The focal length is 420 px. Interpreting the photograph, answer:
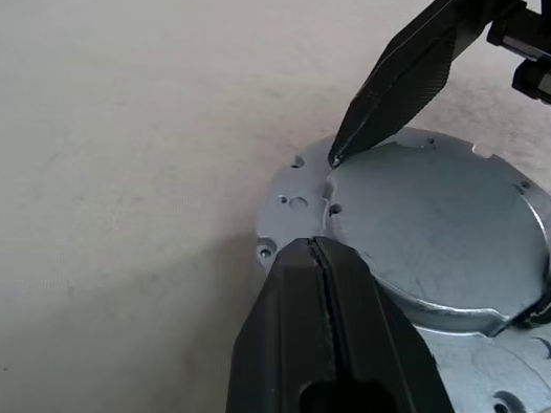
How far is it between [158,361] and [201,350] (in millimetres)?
12

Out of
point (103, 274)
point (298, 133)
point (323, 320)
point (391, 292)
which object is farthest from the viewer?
point (298, 133)

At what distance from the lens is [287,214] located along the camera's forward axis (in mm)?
116

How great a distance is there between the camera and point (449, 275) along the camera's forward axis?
3.92 inches

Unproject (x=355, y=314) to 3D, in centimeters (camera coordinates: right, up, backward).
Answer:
(1.2, -1.7, -6.3)

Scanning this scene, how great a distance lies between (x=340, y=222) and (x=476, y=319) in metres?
0.039

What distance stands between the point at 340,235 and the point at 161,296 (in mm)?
61

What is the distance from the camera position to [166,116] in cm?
18.7

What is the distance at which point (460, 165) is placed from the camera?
0.128m

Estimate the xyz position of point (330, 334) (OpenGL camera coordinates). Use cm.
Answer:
(0.8, -1.9, -6.0)

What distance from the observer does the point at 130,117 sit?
18.4 centimetres

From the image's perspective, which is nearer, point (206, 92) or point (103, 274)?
point (103, 274)

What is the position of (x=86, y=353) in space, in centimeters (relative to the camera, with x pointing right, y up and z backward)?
(-5.3, -4.2, -11.3)

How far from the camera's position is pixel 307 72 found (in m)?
0.224

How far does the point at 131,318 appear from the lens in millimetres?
122

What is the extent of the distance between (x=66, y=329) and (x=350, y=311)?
3.64 inches

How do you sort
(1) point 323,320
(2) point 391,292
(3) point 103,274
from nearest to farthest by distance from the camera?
(1) point 323,320, (2) point 391,292, (3) point 103,274

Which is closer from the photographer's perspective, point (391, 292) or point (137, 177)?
point (391, 292)

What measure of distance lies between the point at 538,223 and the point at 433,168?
0.106 feet

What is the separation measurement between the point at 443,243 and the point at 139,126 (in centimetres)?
13.4

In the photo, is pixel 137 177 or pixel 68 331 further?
pixel 137 177

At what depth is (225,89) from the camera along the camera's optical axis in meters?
0.206

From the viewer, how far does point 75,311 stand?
121 millimetres
